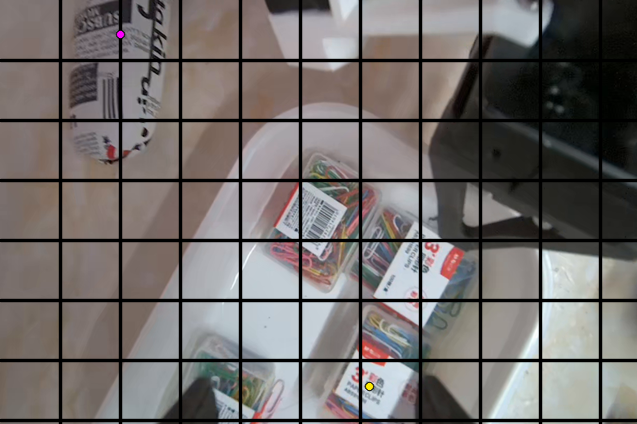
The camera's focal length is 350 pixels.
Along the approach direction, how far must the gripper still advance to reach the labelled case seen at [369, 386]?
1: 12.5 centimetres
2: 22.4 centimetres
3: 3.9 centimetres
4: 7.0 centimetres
4
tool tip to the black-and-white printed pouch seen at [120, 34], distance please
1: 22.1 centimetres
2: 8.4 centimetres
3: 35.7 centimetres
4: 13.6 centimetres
1
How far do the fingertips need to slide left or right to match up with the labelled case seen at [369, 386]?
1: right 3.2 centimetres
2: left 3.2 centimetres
1
